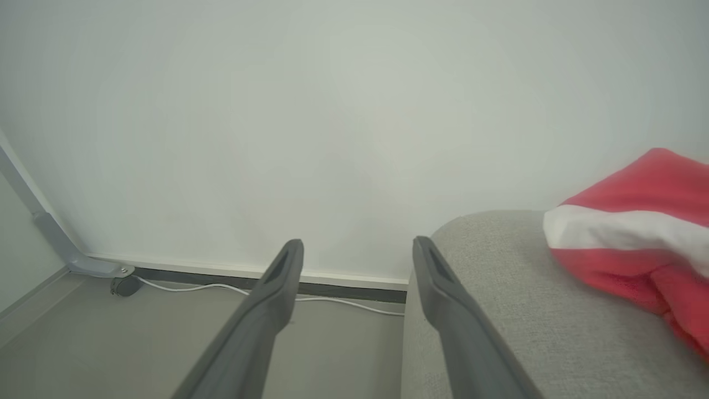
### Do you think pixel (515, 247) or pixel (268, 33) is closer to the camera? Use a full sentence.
Weighing pixel (515, 247) against pixel (268, 33) for camera distance, the nearer is pixel (515, 247).

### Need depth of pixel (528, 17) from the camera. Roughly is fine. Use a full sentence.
The scene depth at pixel (528, 17) is 35 cm.

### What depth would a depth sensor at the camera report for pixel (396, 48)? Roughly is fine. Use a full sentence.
Pixel (396, 48) is at a depth of 40 cm.

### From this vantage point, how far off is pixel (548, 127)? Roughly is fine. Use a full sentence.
In this image, the depth of pixel (548, 127) is roughly 42 cm.

